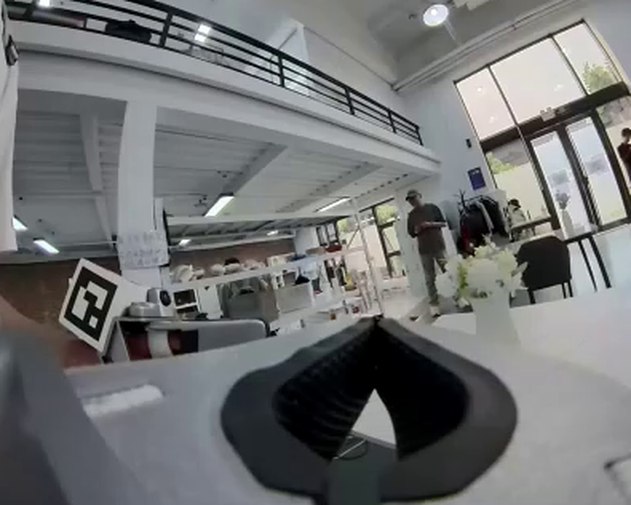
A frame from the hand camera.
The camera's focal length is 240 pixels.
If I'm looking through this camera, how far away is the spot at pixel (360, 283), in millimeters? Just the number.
2572
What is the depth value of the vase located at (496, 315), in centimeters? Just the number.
34.3
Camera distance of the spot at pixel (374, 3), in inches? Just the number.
123.1
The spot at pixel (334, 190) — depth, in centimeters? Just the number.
462.5
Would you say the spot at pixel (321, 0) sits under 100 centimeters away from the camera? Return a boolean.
false
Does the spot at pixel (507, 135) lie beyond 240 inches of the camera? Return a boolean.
false
